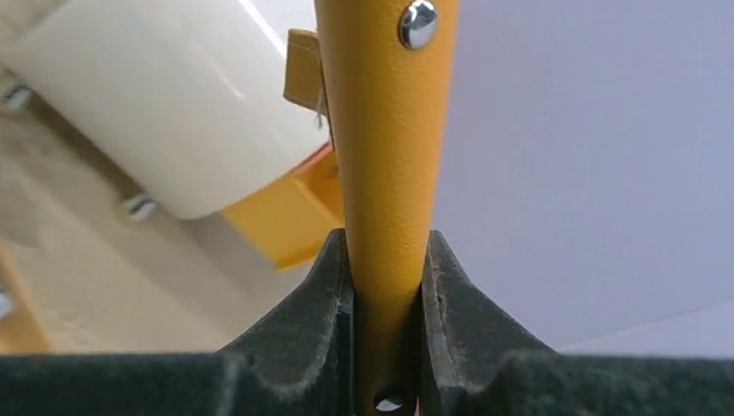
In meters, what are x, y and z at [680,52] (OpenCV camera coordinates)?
(0.302, -0.150, 0.574)

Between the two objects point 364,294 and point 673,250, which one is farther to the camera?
point 673,250

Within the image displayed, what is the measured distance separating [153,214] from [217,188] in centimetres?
13.9

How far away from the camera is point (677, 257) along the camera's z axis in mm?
706

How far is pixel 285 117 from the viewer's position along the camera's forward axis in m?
0.40

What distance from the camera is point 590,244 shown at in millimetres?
717

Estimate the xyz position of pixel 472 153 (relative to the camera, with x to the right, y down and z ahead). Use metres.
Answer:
(0.116, -0.061, 0.676)

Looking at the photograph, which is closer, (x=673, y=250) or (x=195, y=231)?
(x=195, y=231)

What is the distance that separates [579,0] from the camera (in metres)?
0.56

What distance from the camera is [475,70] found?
62.2cm

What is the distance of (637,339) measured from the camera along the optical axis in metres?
0.76

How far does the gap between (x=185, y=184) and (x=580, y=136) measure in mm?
410

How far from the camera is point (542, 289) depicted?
766 mm

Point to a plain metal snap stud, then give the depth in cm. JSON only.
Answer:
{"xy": [418, 23], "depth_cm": 7.9}

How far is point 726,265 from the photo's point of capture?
2.300 ft

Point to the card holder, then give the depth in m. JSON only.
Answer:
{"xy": [389, 67], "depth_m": 0.083}

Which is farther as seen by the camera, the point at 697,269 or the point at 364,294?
the point at 697,269

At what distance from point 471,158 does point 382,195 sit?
1.960 ft

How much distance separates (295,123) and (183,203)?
11.4cm
